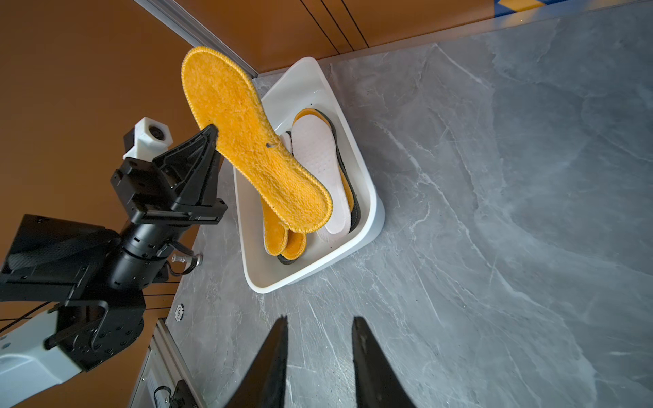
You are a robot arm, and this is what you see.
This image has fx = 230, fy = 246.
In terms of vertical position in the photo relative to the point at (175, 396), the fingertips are further up.
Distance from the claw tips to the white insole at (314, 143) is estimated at 33.7 centimetres.
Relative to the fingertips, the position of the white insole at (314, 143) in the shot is higher.
